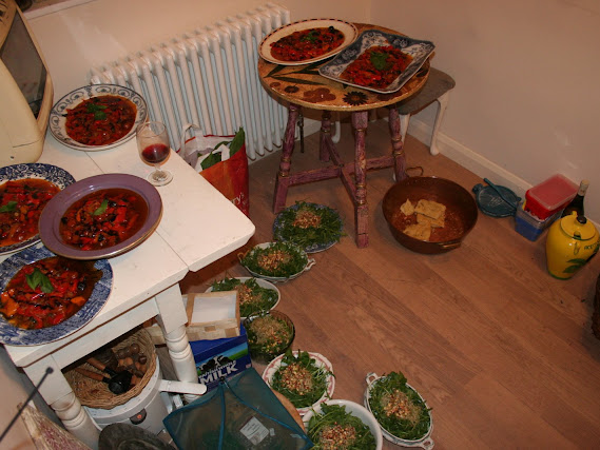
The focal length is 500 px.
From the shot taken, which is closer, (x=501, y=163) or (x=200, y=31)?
(x=200, y=31)

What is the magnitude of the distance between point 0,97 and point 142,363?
1.00 m

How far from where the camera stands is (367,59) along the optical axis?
8.12 ft

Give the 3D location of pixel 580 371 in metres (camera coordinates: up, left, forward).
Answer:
(-0.67, -1.29, 2.26)

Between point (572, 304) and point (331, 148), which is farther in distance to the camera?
point (331, 148)

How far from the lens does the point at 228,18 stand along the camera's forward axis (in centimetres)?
263

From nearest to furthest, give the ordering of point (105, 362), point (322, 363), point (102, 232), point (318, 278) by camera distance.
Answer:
point (102, 232), point (105, 362), point (322, 363), point (318, 278)

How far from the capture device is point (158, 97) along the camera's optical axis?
8.44ft

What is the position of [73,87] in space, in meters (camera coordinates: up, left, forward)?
(0.64, 1.06, 2.36)

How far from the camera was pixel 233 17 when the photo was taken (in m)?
2.64

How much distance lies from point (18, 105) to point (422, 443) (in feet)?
6.15

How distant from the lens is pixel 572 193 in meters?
2.71

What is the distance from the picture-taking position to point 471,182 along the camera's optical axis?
3156 mm

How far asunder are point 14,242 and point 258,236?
1.50 meters

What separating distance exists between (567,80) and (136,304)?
2351 millimetres

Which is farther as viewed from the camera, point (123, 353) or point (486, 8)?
point (486, 8)

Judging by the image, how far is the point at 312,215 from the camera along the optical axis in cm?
279

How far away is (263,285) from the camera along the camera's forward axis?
96.8 inches

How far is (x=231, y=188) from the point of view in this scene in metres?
2.52

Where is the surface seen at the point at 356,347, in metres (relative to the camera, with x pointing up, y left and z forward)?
(-0.58, -0.27, 2.36)

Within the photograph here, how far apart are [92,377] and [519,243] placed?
226cm

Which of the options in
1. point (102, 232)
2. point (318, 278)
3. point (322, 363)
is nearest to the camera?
point (102, 232)

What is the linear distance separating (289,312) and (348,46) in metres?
1.37
